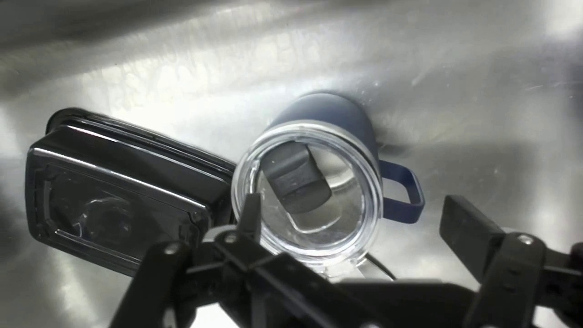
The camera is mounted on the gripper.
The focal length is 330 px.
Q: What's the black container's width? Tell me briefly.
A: 6.7 in or so.
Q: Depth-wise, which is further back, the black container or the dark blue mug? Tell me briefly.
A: The black container is further away.
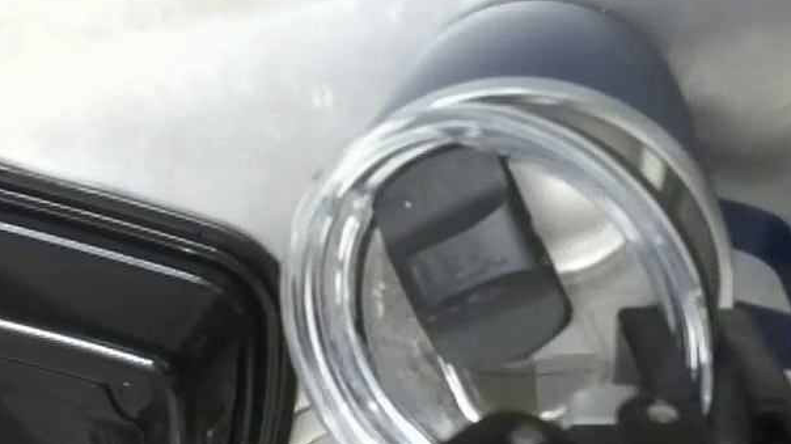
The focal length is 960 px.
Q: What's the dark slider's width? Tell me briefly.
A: 1.2 in or so.
